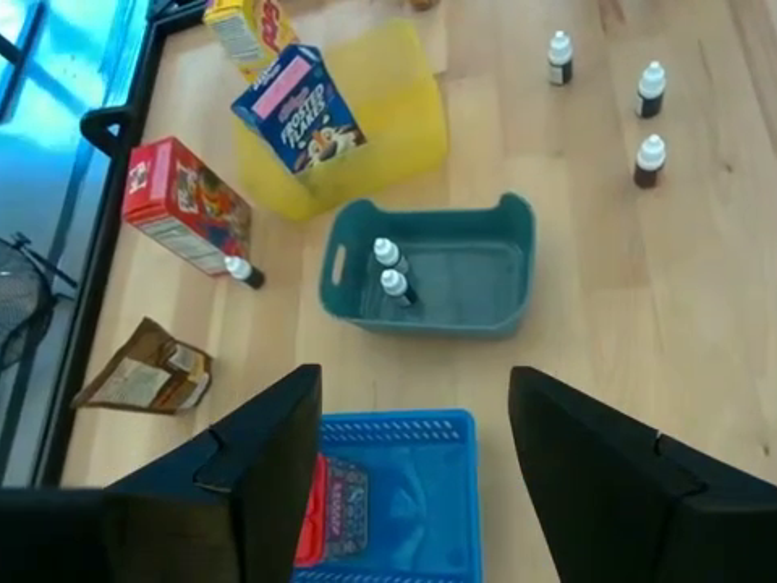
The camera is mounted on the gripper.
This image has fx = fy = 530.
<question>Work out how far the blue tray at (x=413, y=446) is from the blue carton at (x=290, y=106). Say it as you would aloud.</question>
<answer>twenty-seven centimetres</answer>
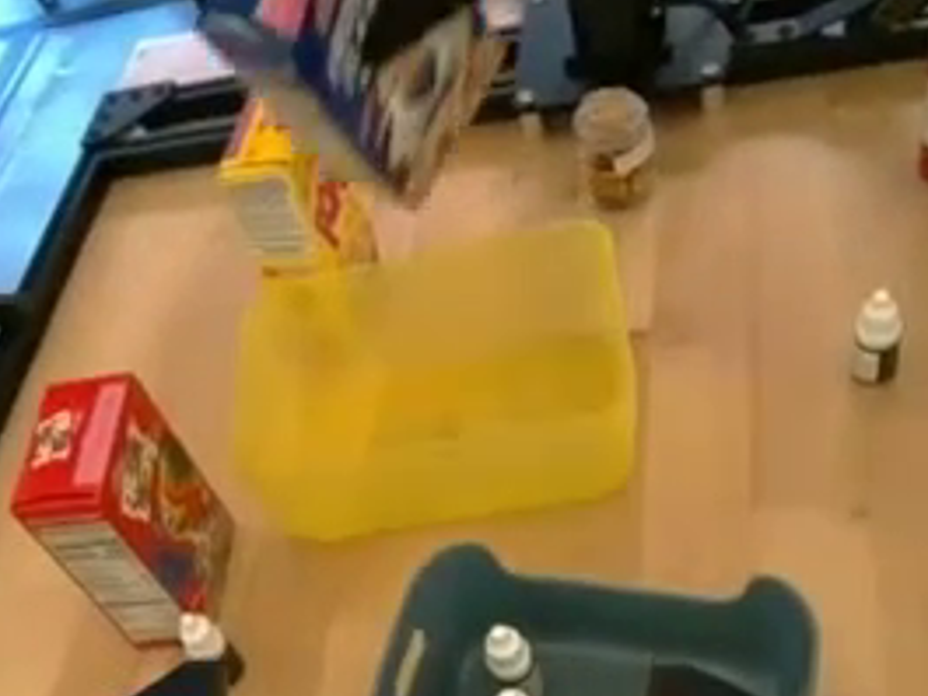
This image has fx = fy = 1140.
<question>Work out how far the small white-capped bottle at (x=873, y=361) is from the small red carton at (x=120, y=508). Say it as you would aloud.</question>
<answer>thirty-four centimetres</answer>
